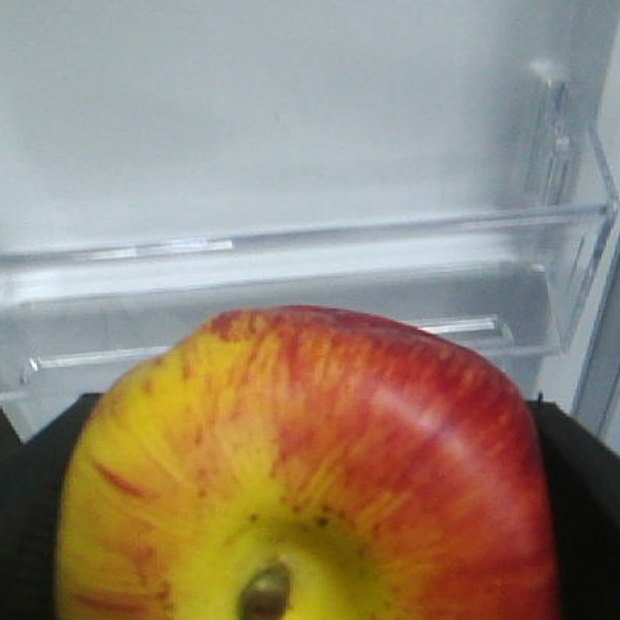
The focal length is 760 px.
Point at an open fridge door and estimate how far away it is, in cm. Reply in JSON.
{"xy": [292, 74], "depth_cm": 29.2}
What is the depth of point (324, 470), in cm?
8.5
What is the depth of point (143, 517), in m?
0.09
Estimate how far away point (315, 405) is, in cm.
8.7
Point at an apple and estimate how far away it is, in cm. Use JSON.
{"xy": [307, 487], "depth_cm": 8.5}
